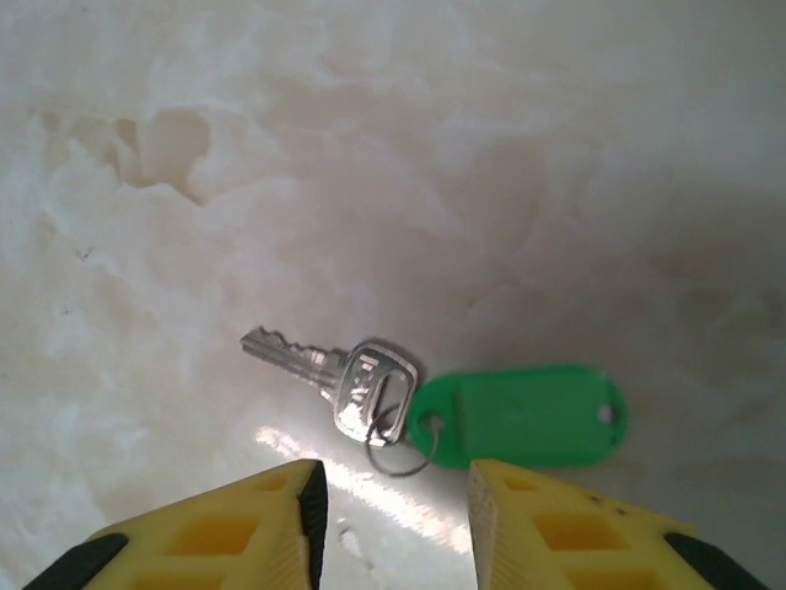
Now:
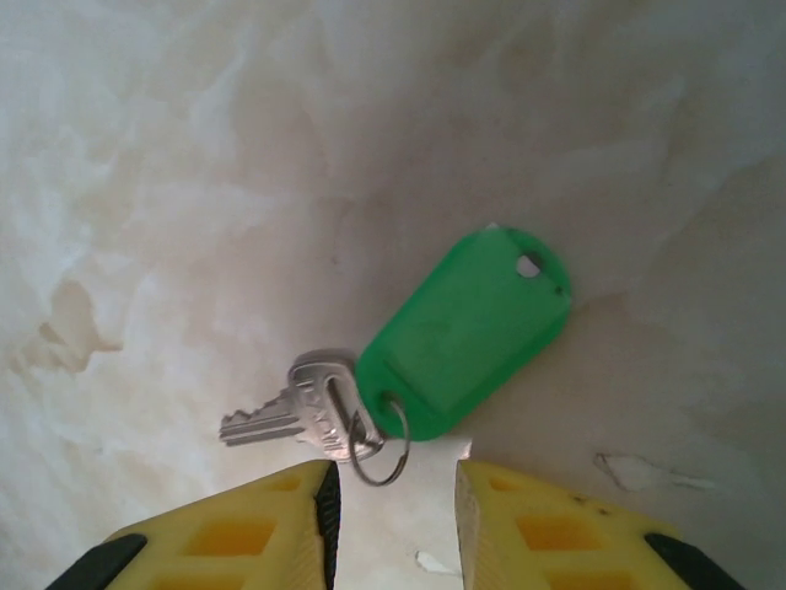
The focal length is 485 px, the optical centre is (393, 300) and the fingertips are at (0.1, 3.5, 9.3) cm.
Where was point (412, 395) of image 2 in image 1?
[453, 428]
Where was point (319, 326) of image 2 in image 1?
[413, 330]
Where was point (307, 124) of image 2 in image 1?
[532, 211]
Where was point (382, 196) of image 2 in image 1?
[545, 296]
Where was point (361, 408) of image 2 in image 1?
[400, 409]
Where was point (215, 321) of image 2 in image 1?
[323, 259]
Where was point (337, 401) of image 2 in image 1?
[381, 390]
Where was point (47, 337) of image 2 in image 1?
[121, 133]
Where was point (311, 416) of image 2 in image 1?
[351, 385]
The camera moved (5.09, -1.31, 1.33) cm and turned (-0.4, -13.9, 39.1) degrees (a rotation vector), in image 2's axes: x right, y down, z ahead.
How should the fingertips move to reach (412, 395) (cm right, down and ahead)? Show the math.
Match in image 1: (453, 428)
Lens distortion: small
Corrected for the turn = (453, 428) rotated by (0.4, 13.9, -39.1) degrees = (643, 322)
Shift in x = 643 − 412 = 231 px
Pixels from centre = 643 − 393 = 250 px
Depth = (focal length × move right − pixels from centre × move ahead) / shift = (485 × 5.09 − 250 × 1.33) / 231 = (2468.65 − 332.5) / 231 = 2136.15 / 231 = 9.2 cm
Right of the camera = (x − centre x) × depth / focal length = (412 − 393) × 9.2 / 485 = 0.4 cm
Down from the camera = (y − centre y) × depth / focal length = (395 − 300) × 9.2 / 485 = 1.8 cm
Offset = (right, down, depth) − fingertips = (0.4, 1.8, 9.2) − (0.1, 3.5, 9.3) = (0.3, -1.7, -0.1) cm
Between the fingers? maybe
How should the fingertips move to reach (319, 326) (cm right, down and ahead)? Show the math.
Match in image 1: (413, 330)
Lens distortion: small
Corrected for the turn = (413, 330) rotated by (0.4, 13.9, -39.1) degrees = (539, 268)
Shift in x = 539 − 319 = 220 px
Pixels from centre = 539 − 393 = 146 px
Depth = (focal length × move right − pixels from centre × move ahead) / shift = (485 × 5.09 − 146 × 1.33) / 220 = (2468.65 − 194.18) / 220 = 2274.47 / 220 = 10.3 cm
Right of the camera = (x − centre x) × depth / focal length = (319 − 393) × 10.3 / 485 = -1.6 cm
Down from the camera = (y − centre y) × depth / focal length = (326 − 300) × 10.3 / 485 = 0.6 cm
Offset = (right, down, depth) − fingertips = (-1.6, 0.6, 10.3) − (0.1, 3.5, 9.3) = (-1.7, -2.9, 1.0) cm
Between the fingers? no
